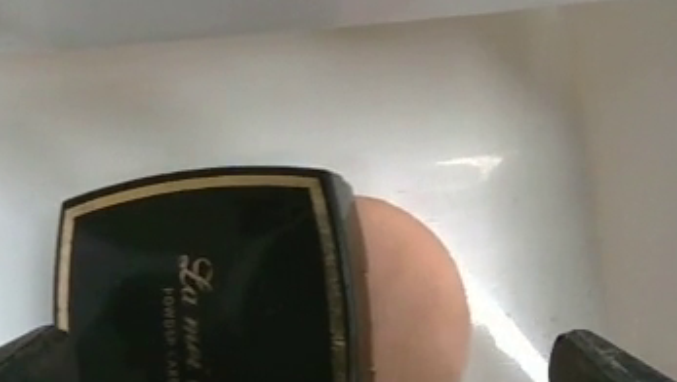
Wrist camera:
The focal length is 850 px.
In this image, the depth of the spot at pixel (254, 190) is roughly 6.8 inches.
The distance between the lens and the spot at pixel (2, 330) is 7.8 inches.
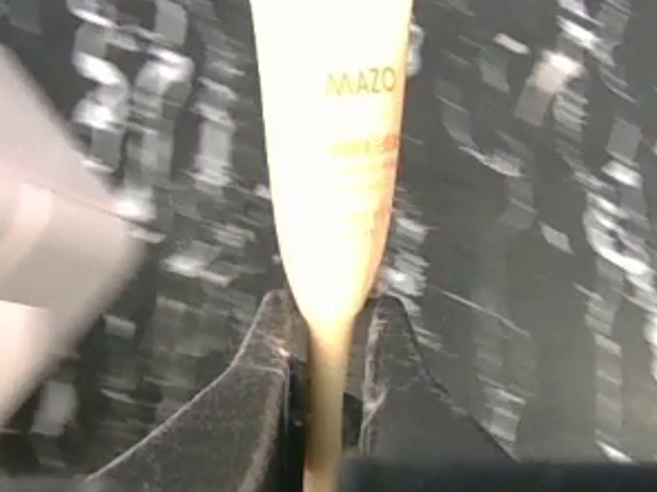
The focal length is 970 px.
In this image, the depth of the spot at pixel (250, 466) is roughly 3.3 inches.
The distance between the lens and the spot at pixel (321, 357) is 4.8 inches.
